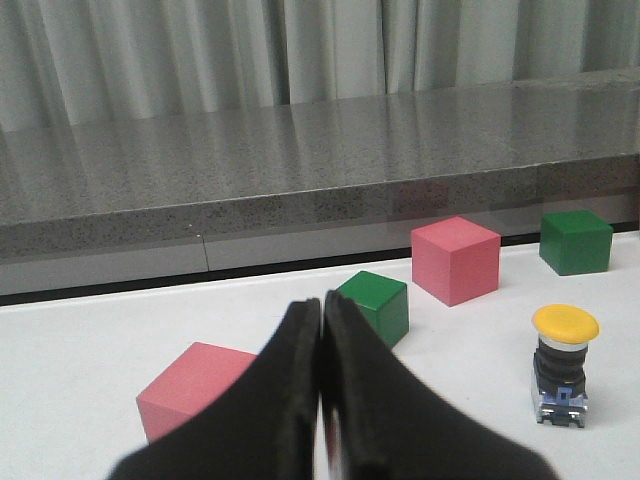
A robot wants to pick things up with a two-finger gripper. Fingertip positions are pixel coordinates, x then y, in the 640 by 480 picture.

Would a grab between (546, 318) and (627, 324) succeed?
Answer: No

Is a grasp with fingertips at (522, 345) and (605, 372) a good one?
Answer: Yes

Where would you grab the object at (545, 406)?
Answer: [[512, 347], [614, 368]]

